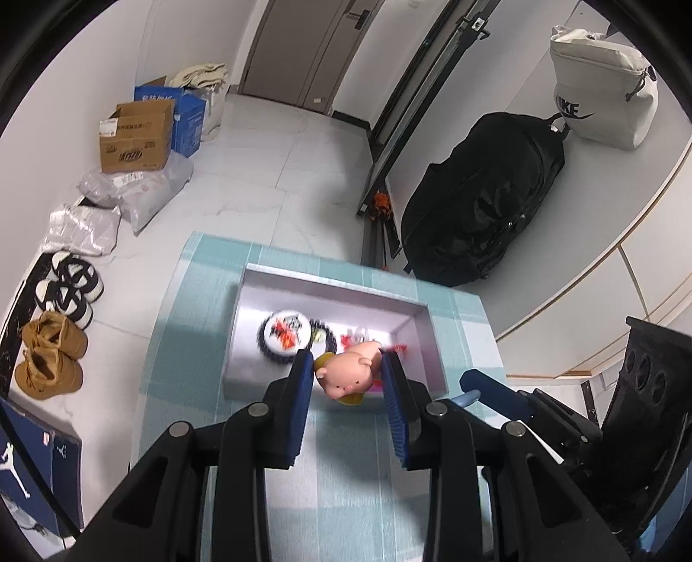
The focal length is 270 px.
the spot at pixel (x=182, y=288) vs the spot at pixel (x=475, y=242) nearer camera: the spot at pixel (x=182, y=288)
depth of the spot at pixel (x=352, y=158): 153.7cm
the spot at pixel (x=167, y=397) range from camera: 16.8cm
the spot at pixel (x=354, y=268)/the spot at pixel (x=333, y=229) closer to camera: the spot at pixel (x=354, y=268)
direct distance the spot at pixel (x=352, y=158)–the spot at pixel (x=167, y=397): 167.7cm
